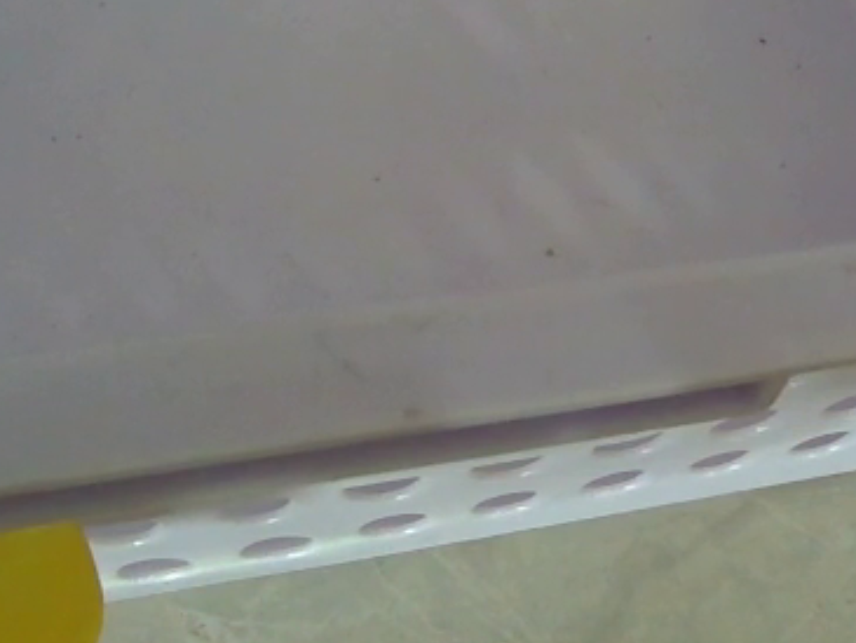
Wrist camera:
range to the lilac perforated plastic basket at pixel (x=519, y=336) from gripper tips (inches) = 1
